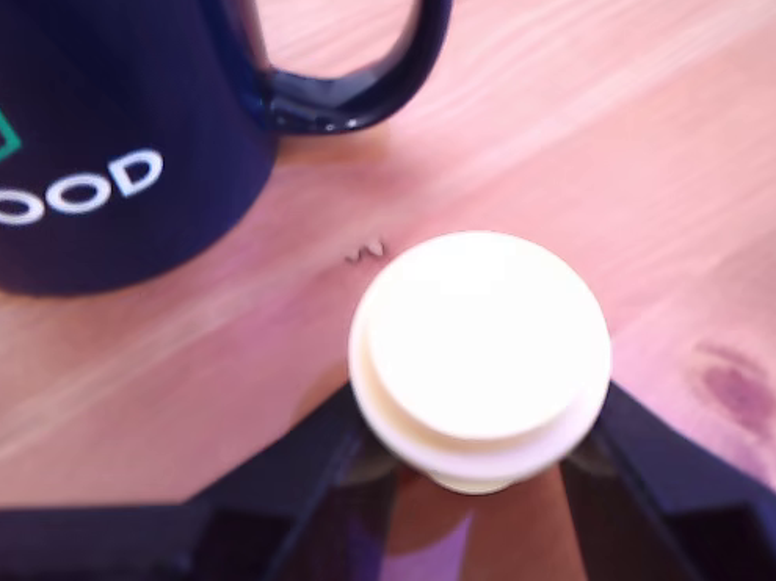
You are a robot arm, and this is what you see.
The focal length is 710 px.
Prompt: Does the cream capsule measure wider than 7 cm across? True or false?
Response: False

Prompt: Which one's further back, the desk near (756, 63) or the cream capsule?
Response: The desk

Prompt: distance camera the coffee cup
Response: 9.9 cm

Prompt: Report the point-to-point distance between the coffee cup near (82, 63) and the cream capsule near (480, 356).
Response: 6.9 cm

